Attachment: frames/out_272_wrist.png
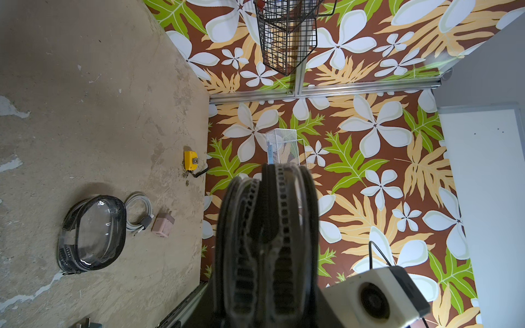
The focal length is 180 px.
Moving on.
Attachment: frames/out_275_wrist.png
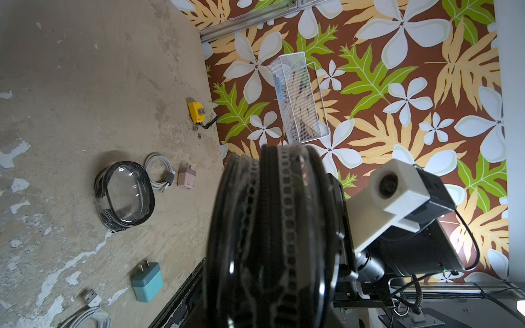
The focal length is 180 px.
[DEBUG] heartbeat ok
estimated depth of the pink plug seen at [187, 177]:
46.3 centimetres
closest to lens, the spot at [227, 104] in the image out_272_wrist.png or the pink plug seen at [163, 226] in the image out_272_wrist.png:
the pink plug seen at [163, 226] in the image out_272_wrist.png
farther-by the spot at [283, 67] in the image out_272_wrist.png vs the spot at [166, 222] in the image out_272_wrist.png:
21.7 centimetres
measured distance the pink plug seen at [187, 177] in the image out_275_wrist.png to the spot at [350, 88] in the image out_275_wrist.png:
61.1 centimetres
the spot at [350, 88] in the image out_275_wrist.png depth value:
65.8 centimetres
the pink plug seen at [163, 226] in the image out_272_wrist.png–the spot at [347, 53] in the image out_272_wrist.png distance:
72.5 centimetres
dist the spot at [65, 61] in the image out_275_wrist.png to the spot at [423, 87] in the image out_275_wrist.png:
89.6 centimetres
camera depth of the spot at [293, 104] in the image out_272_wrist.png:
81.8 centimetres
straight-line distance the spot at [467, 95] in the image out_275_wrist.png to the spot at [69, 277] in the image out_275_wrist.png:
103.2 centimetres
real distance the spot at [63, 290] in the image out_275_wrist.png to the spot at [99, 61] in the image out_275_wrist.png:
32.7 centimetres
